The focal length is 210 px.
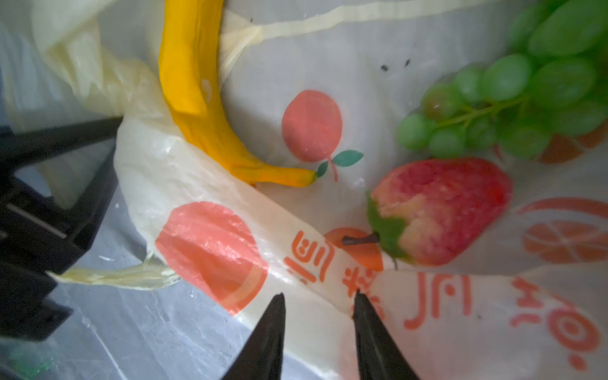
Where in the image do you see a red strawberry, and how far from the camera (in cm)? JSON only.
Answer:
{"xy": [441, 211], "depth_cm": 9.4}

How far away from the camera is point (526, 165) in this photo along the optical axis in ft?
0.379

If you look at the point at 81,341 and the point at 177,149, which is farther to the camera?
the point at 81,341

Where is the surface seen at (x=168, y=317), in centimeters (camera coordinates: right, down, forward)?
(-13.5, 11.3, 19.4)

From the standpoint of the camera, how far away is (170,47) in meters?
0.123

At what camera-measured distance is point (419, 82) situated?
13.0cm

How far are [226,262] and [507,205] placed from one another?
14.4cm

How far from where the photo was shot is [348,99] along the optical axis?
0.139 m

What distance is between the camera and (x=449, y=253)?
96mm

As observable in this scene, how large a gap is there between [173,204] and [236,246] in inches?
1.61

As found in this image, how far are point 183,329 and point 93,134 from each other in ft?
0.542

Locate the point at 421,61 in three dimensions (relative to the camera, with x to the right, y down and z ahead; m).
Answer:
(0.062, -0.069, 0.128)

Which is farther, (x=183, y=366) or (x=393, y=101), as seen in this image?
(x=183, y=366)

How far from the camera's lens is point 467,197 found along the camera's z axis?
0.315 ft

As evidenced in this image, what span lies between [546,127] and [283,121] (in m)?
0.139

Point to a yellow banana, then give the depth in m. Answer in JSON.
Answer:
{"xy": [194, 82], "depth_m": 0.127}

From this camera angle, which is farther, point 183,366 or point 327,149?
point 183,366

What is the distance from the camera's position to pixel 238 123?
0.155 meters

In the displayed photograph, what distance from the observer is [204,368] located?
19.3cm
